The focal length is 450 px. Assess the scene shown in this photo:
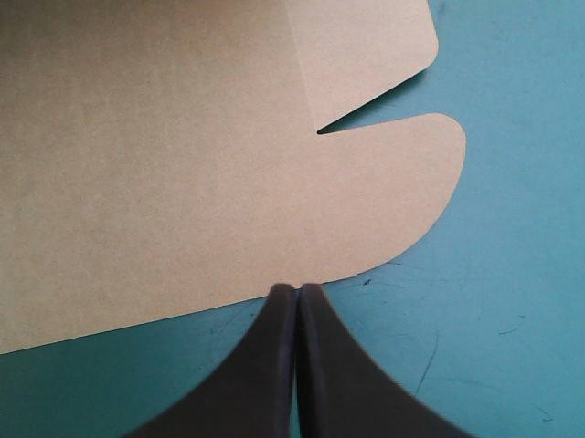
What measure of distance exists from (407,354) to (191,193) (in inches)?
7.03

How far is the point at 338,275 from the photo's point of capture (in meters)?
0.301

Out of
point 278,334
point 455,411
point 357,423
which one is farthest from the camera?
point 455,411

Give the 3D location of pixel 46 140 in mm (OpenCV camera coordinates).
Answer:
(-175, -41, 325)

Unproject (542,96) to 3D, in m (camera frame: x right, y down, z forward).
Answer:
(0.180, -0.073, 0.326)

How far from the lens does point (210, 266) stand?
0.303m

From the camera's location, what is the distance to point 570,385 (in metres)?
0.287

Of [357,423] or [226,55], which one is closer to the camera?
[357,423]

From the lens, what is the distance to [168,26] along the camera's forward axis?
0.339 m

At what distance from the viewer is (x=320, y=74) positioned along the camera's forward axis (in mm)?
328

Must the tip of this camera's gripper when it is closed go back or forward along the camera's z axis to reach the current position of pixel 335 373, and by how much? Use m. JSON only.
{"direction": "back", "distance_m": 0.045}

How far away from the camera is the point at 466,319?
0.296 meters

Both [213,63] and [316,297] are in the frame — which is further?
[213,63]

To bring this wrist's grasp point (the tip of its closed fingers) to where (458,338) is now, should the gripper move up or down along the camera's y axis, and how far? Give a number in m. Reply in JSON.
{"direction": "down", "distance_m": 0.059}

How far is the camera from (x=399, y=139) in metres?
0.319

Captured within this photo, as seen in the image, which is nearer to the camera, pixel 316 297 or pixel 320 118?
pixel 316 297

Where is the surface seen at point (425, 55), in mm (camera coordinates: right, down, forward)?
(97, -104, 329)

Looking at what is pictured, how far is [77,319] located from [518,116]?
13.14 inches

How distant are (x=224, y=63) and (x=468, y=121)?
0.594 feet

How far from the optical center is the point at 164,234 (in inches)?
12.14

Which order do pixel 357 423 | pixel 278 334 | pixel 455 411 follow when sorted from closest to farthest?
pixel 357 423 → pixel 278 334 → pixel 455 411

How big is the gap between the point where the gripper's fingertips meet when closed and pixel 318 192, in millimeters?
193

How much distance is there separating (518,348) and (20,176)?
35.5cm

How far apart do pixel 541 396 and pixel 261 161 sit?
9.27 inches

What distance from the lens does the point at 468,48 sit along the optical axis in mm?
335

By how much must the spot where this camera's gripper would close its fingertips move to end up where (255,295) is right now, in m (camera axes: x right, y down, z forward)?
(-0.025, 0.033, 0.177)

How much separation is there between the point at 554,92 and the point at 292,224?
21.0 cm
